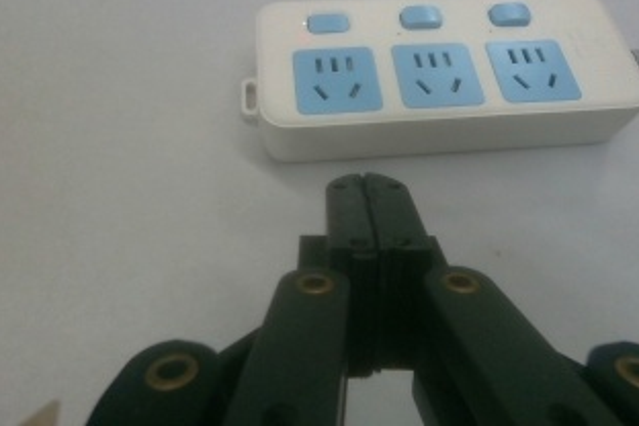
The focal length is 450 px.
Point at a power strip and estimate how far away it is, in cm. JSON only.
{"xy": [447, 74], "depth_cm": 18.7}
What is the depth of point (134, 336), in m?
0.162
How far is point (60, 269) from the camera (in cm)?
17.2
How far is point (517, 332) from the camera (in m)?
0.061
